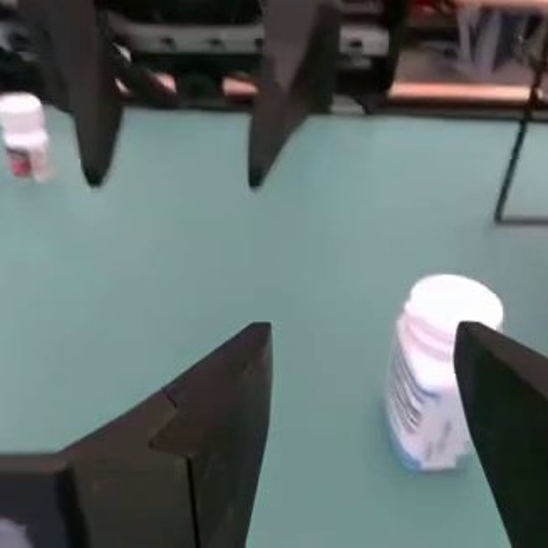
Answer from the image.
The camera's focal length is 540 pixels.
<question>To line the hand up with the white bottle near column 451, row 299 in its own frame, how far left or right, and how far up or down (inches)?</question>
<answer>Right by 1.9in, down by 1.8in</answer>
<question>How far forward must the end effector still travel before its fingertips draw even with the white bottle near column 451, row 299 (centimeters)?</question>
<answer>About 11.3cm</answer>
